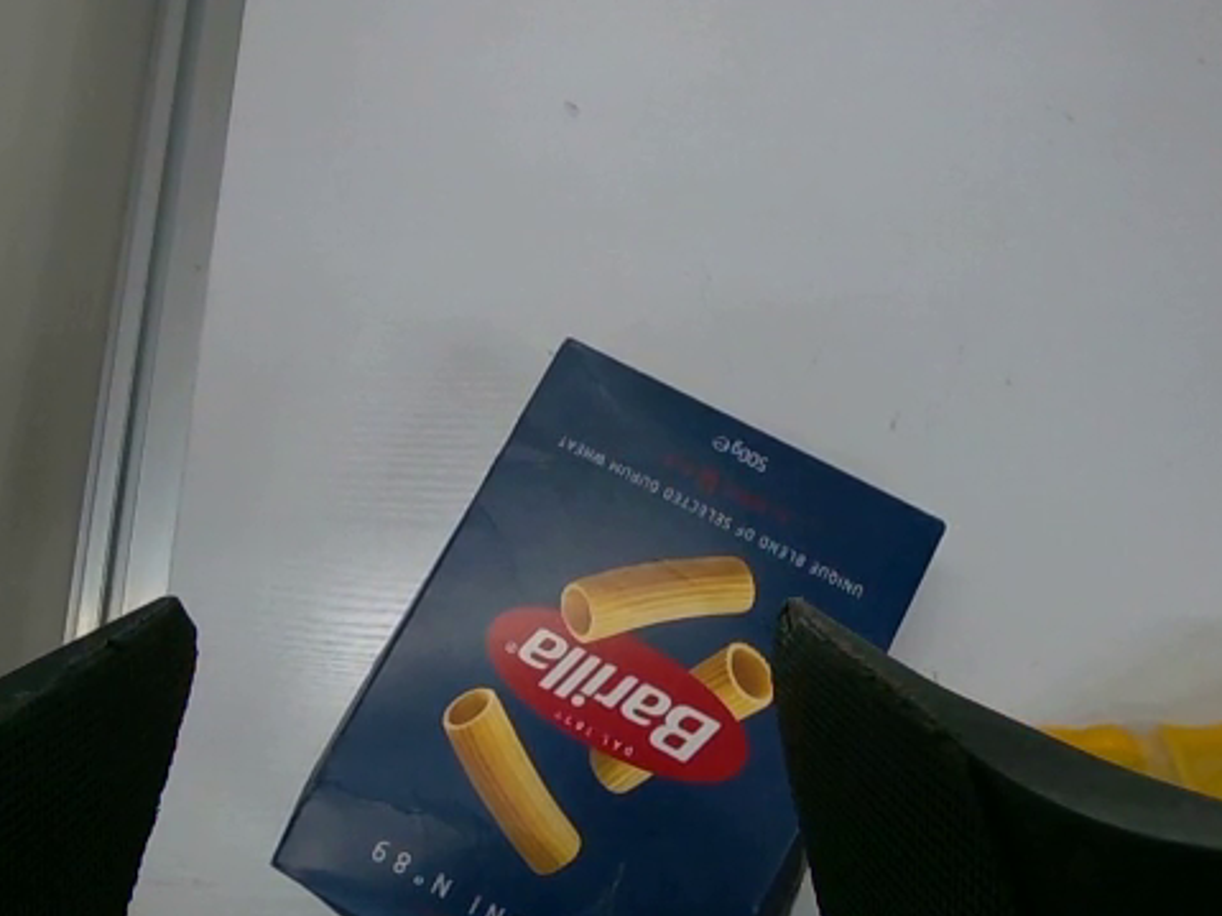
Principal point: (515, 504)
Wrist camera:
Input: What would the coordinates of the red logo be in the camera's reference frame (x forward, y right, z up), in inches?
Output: (12.1, 1.2, -2.3)
